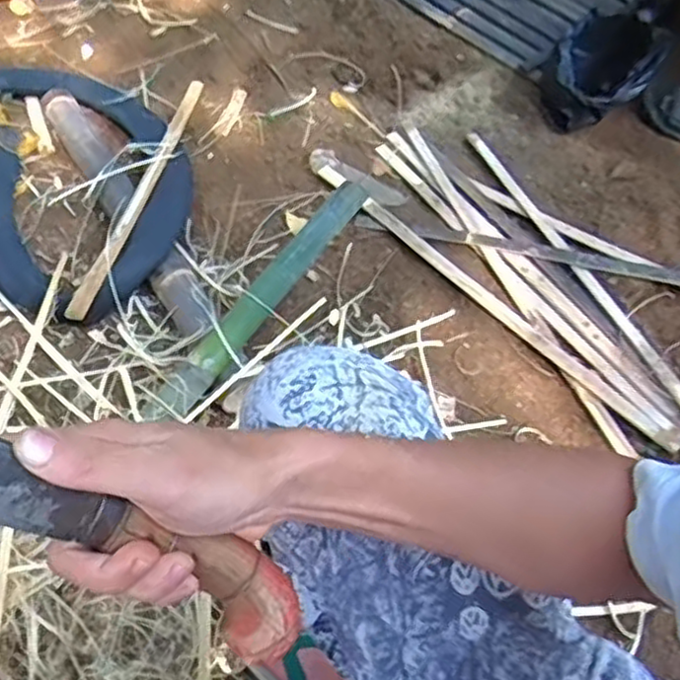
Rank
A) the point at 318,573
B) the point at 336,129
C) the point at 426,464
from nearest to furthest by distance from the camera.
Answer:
the point at 426,464 < the point at 318,573 < the point at 336,129

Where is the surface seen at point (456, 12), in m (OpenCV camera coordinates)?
(0.257, -0.730, 1.643)

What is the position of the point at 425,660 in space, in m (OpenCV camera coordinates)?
(0.057, 0.214, 0.491)

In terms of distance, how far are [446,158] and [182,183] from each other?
47.3cm

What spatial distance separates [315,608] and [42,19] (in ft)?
4.952

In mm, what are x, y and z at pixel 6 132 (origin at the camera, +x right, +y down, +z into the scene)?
(-604, -375, 1281)

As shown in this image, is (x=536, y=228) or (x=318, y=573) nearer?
(x=318, y=573)

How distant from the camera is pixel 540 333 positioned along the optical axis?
1.100m

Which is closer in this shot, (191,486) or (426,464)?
(191,486)

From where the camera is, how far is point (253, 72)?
57.31 inches

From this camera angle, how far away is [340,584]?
0.488 metres

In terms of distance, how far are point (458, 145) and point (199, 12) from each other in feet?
2.197

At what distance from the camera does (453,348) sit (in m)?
1.080

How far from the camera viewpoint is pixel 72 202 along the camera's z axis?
115.5 cm

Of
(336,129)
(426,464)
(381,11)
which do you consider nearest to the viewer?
(426,464)

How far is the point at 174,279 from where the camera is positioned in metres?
1.044

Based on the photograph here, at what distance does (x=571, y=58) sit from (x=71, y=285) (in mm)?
1015

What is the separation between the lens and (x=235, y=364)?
0.947 m

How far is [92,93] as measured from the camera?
1320 mm

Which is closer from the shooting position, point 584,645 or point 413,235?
point 584,645

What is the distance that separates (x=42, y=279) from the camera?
3.506 ft

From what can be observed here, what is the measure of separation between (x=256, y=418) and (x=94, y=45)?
4.223 ft

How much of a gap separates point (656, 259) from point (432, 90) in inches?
22.04
